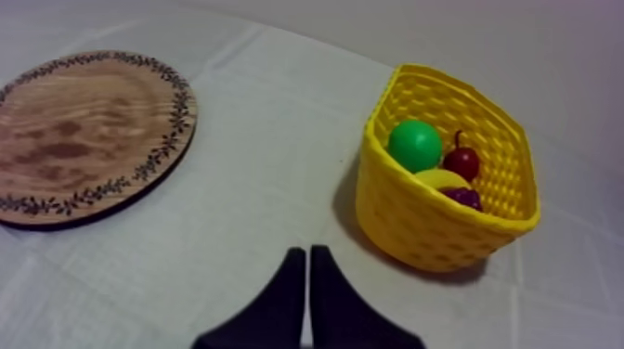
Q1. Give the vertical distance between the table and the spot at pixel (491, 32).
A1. roughly 133 millimeters

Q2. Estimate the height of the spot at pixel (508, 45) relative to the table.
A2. roughly 128 millimeters

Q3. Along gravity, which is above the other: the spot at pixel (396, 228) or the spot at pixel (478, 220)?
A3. the spot at pixel (478, 220)

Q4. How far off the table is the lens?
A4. roughly 268 millimeters

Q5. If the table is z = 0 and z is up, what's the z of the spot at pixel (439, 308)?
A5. roughly 0 millimeters

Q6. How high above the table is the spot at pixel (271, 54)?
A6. roughly 0 millimeters

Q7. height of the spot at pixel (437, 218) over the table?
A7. roughly 84 millimeters

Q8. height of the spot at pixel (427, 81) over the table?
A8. roughly 92 millimeters

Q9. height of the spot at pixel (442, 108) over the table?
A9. roughly 65 millimeters

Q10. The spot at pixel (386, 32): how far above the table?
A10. roughly 55 millimeters

